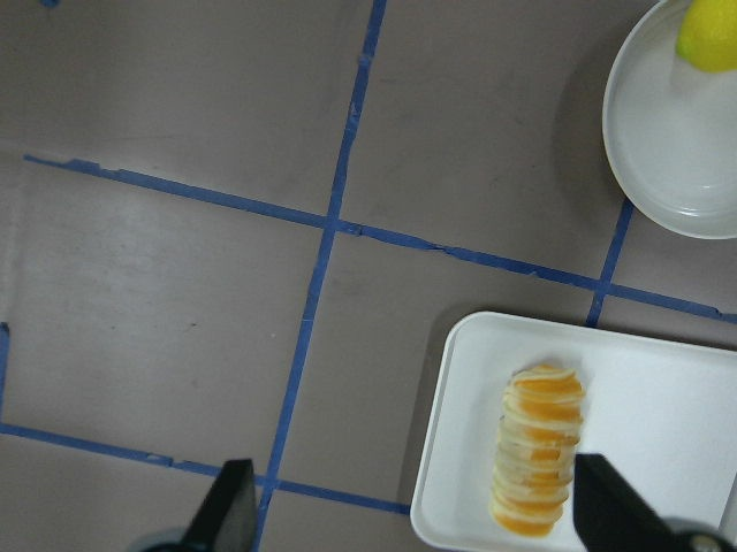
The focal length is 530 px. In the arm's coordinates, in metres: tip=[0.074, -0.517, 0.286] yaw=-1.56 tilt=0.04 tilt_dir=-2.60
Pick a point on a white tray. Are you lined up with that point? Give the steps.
White tray: pixel (661, 401)
Where the gripper would land: (379, 300)
Offset right in the image ≈ 0.250 m
Offset up in the image ≈ -0.097 m
Image right, in the arm's axes = (cos(yaw), sin(yaw)) = (cos(-1.56), sin(-1.56)) = (0.011, -1.000)
Image up, in the arm's axes = (-sin(yaw), cos(yaw)) = (1.000, 0.011)
Move = offset right * image right + offset up * image up = 0.250 * (0.011, -1.000) + (-0.097) * (1.000, 0.011) = (-0.094, -0.251) m
Goal = tip + move = (0.074, -0.517) + (-0.094, -0.251) = (-0.020, -0.768) m
Distance to move = sqrt((-0.094)^2 + (-0.251)^2) = 0.268 m
Lined up (within 0.02 m)? 0.268 >= 0.02, so no
